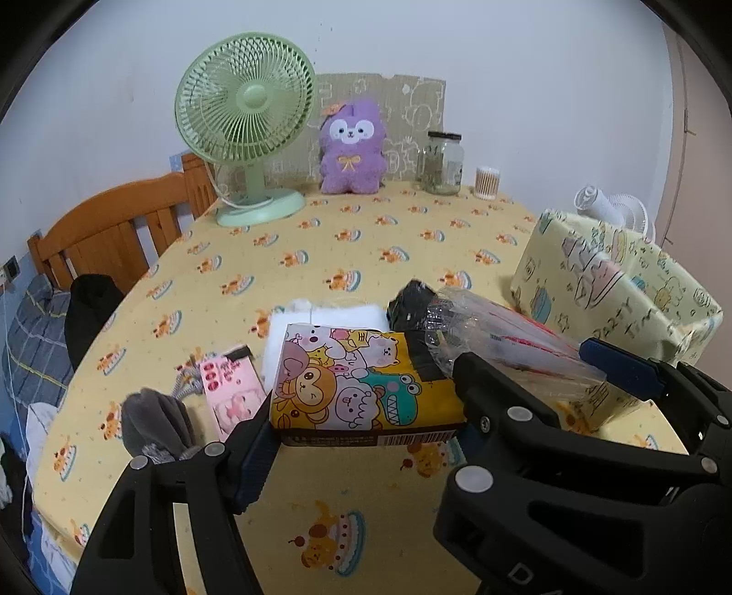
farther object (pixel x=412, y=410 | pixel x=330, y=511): Pixel x=330, y=511.
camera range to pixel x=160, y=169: 50.0cm.
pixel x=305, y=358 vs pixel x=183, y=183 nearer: Pixel x=305, y=358.
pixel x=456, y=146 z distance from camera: 48.8cm.
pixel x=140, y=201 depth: 51.6cm.
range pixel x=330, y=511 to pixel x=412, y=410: 7.9cm.
